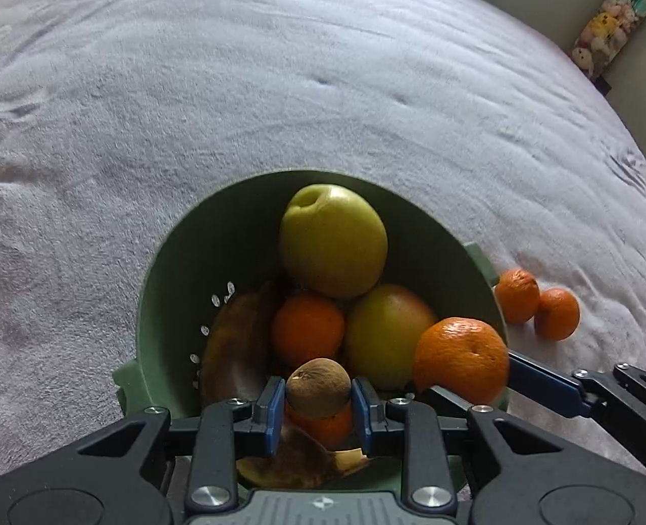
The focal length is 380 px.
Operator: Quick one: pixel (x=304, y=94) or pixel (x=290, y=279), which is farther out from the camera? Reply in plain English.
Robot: Probably pixel (x=304, y=94).
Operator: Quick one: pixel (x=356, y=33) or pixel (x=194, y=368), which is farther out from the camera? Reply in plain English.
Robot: Probably pixel (x=356, y=33).
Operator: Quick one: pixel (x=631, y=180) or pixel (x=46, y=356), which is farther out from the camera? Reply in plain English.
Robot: Probably pixel (x=631, y=180).
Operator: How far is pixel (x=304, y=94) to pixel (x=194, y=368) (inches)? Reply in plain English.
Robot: roughly 12.2 inches
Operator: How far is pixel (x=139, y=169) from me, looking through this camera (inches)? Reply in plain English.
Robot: 10.7 inches or so.
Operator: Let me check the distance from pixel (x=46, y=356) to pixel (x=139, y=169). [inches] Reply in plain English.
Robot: The distance is about 6.3 inches.
